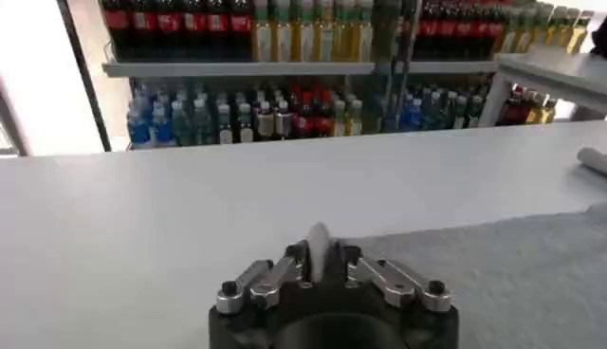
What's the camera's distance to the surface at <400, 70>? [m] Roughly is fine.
1.10 m
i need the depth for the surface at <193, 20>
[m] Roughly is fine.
0.95 m
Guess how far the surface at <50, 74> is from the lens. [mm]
1493 mm
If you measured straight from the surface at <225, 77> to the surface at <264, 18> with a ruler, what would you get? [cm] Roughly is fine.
24 cm
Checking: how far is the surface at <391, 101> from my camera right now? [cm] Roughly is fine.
116 cm
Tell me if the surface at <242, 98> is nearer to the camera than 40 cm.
no
